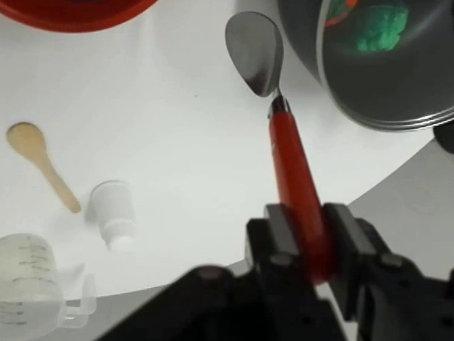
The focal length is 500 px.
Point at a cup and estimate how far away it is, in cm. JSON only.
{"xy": [23, 309], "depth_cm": 47.1}
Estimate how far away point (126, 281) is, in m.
0.65
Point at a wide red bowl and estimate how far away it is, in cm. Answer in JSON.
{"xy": [56, 14], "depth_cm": 33.5}
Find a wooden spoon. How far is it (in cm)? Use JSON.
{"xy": [26, 138], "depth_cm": 45.2}
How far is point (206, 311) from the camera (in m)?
0.11
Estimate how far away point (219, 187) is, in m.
0.58
